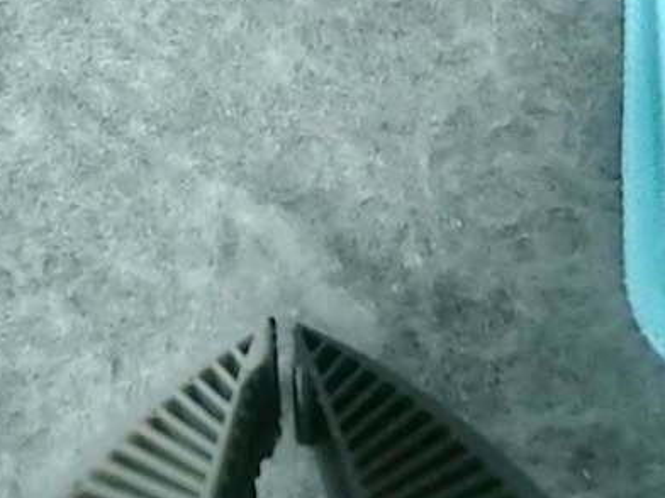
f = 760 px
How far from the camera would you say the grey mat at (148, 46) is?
Around 0.183 m.
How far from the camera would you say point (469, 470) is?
Around 0.095 m.
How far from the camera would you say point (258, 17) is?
Around 0.182 m.
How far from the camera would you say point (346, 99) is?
Around 0.173 m.
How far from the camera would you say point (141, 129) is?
Around 0.176 m.
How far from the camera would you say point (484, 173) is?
Around 0.163 m.
